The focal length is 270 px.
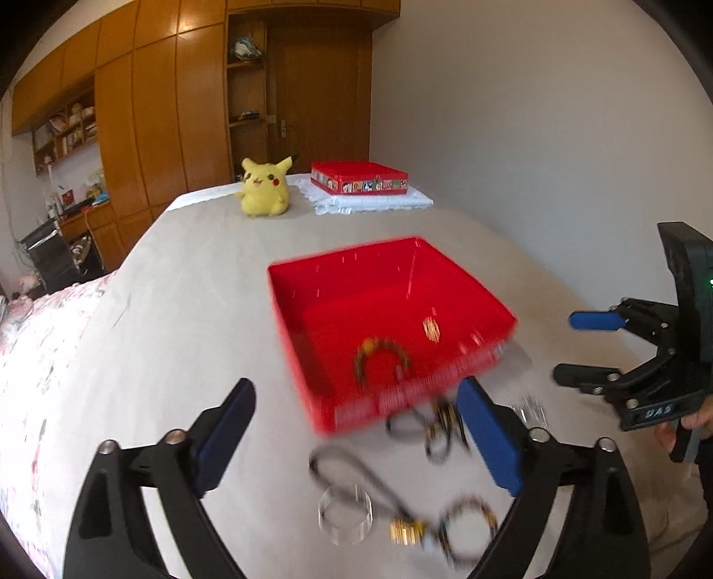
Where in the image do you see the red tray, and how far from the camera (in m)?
(312, 352), 0.328 m

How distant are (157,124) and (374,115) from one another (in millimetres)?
1953

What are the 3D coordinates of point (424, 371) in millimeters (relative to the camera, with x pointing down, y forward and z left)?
(61, 234, -60)

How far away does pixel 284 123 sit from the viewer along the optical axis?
6.935 feet

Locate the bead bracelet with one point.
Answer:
(382, 360)

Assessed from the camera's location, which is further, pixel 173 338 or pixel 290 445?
pixel 173 338

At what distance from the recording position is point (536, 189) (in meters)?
0.947

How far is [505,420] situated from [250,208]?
710 millimetres

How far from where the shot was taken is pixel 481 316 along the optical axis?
34.4 centimetres

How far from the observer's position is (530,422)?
245mm

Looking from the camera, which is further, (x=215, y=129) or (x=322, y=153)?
(x=322, y=153)

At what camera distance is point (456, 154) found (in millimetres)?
1386

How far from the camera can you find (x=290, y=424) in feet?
0.824

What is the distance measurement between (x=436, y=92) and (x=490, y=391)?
72.18 inches

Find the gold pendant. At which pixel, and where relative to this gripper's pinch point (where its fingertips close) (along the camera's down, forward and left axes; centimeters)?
(431,330), offset (0.1, 22.7, -10.1)

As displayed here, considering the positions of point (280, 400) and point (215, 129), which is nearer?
point (280, 400)

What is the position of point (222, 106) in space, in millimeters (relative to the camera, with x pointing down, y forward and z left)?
(-1411, 1402, 964)

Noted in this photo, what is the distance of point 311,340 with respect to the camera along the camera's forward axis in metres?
0.344

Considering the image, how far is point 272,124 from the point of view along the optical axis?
2053 mm

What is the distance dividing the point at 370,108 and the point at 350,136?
1.208 feet
